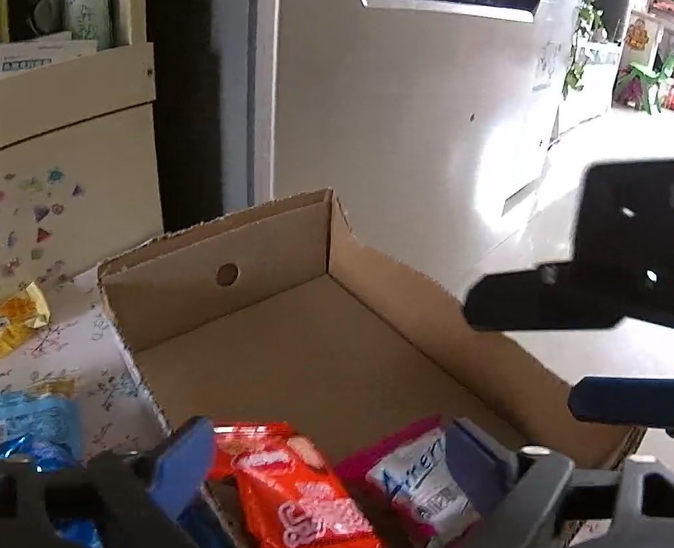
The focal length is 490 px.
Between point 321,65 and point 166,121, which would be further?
point 166,121

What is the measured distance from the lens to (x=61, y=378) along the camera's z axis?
0.994 ft

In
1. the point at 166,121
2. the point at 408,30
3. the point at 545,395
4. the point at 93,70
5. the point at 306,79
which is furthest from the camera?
the point at 166,121

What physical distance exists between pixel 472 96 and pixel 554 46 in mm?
608

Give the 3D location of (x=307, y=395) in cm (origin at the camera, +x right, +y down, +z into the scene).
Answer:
(-2.0, 8.0, 31.8)

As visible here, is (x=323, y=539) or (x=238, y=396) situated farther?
(x=238, y=396)

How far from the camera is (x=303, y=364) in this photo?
1.112 ft

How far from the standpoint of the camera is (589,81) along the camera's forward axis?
1.916 m

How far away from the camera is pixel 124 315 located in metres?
0.309

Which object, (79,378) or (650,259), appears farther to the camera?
(79,378)

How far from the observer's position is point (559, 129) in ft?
5.246

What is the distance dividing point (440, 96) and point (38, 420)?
21.35 inches

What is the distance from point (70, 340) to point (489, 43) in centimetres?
61.9

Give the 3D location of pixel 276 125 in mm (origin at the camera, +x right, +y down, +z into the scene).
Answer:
(-52, -130, 418)

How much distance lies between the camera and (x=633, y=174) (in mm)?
81

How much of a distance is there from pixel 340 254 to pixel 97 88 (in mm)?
256

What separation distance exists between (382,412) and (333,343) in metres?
0.069

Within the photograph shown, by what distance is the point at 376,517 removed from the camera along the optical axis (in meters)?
0.230

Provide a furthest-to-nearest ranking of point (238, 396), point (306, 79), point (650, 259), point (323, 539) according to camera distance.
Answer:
point (306, 79), point (238, 396), point (323, 539), point (650, 259)

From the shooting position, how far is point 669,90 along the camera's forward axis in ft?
9.712

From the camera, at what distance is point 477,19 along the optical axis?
559 millimetres

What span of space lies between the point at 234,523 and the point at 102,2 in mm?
427

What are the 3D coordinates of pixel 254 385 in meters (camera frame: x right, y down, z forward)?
(-0.055, 0.074, 0.321)
